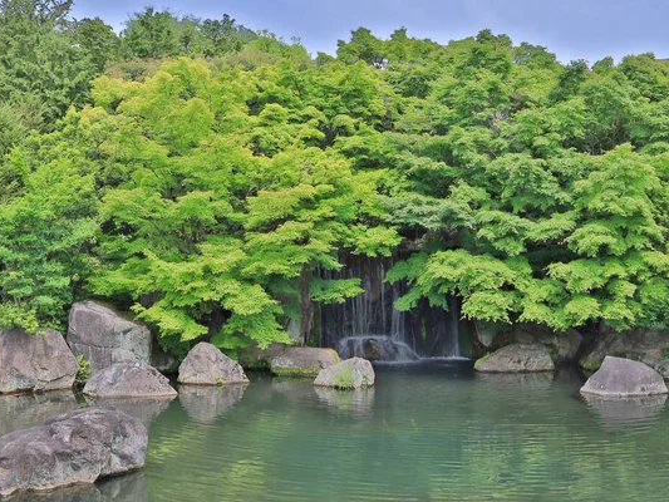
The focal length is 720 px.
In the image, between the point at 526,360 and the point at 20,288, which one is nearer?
the point at 20,288

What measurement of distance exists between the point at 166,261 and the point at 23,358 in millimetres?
5261

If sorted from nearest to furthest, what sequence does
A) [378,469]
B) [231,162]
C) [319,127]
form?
[378,469]
[231,162]
[319,127]

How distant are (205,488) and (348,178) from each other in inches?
599

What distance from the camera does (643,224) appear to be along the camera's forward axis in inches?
925

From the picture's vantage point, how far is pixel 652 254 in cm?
2338

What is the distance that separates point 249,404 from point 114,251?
8577 millimetres

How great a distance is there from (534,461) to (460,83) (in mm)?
18966

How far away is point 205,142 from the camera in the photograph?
78.0 ft

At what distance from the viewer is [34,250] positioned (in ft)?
70.7

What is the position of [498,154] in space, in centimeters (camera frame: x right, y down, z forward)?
(602, -352, 2654)

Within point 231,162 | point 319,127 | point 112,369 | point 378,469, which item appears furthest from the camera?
point 319,127

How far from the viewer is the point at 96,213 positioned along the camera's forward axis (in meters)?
24.6

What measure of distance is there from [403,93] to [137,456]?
978 inches

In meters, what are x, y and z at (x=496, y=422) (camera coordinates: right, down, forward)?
(3.79, 4.02, 16.99)

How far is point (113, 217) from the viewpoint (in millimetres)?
25328

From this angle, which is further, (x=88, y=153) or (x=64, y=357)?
(x=88, y=153)

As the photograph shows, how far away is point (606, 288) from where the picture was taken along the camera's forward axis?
78.7 feet

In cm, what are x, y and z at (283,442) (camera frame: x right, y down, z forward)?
(-106, 393, 1480)

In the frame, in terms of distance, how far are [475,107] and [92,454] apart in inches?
810

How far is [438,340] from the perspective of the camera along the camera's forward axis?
29.5 metres

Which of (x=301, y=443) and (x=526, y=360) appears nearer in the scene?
(x=301, y=443)

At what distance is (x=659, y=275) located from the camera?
23930 millimetres
